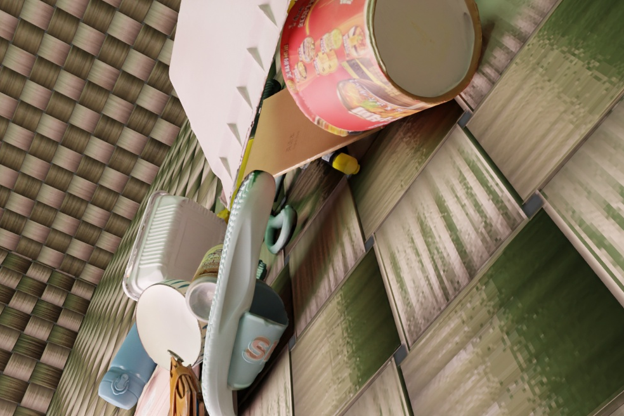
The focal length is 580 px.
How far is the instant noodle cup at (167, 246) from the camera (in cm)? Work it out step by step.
Endpoints: (172, 195), (137, 301)
Physical size ~ 16.1 cm
Apparent size = sqrt((172 - 137)**2 + (301 - 195)**2) = 112 px
Distance = focal length * physical size / apparent size = 580 * 16.1 / 112 = 83.4 cm
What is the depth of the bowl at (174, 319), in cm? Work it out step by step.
Endpoints: (168, 281), (168, 369)
Physical size ~ 11.4 cm
Apparent size = 369 - 281 = 88 px
Distance = focal length * physical size / apparent size = 580 * 11.4 / 88 = 75.1 cm
